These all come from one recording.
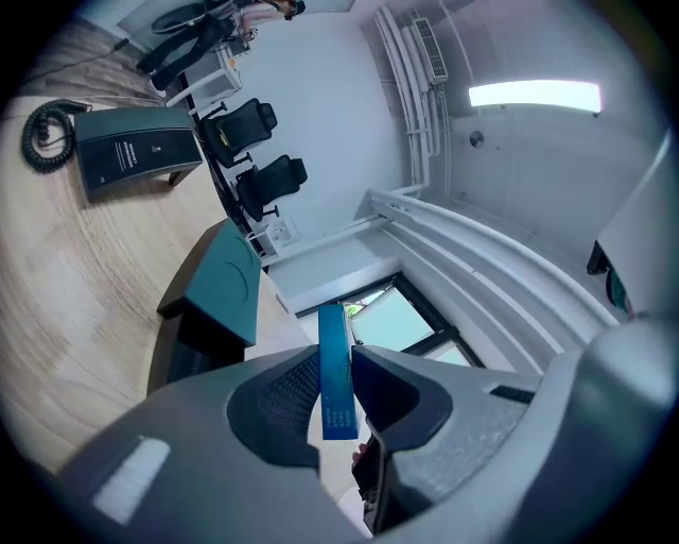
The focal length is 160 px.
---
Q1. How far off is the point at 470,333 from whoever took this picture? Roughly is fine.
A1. ~1.03m

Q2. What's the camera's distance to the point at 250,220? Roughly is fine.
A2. ~2.15m

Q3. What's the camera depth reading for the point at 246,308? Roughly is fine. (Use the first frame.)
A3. ~0.28m

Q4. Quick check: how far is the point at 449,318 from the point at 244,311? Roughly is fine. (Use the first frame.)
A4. ~1.60m

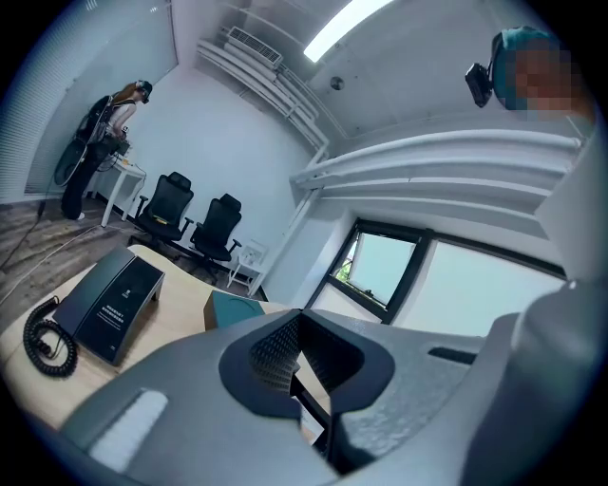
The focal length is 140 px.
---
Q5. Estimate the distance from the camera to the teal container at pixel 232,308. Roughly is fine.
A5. ~0.32m

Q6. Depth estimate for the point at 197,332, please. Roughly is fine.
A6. ~0.25m

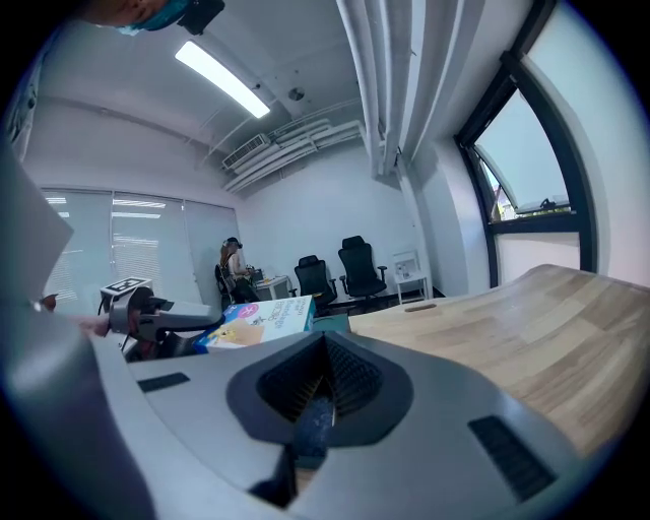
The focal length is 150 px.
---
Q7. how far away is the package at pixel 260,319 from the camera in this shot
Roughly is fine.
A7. ~0.16m

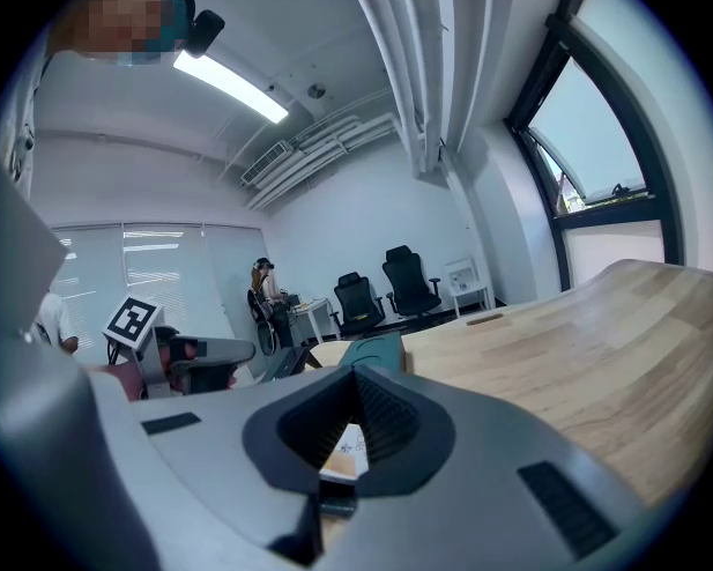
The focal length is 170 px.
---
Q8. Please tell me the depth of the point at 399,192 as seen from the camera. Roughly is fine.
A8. ~2.26m

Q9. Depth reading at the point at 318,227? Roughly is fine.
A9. ~2.77m

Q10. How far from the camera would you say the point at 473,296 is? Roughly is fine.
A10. ~2.12m

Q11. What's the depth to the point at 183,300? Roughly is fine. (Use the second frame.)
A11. ~0.31m

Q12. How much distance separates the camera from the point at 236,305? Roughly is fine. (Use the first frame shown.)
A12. ~0.25m

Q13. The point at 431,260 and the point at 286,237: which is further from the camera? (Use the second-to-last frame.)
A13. The point at 286,237

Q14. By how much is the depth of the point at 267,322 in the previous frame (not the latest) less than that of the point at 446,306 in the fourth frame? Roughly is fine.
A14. 2.13m

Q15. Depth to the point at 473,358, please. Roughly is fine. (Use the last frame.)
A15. ~0.34m

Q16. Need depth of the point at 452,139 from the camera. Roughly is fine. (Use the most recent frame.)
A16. ~1.36m

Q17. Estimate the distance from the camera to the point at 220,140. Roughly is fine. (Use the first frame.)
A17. ~1.13m

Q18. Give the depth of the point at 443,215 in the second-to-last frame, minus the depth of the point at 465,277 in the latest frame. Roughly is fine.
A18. -0.72m

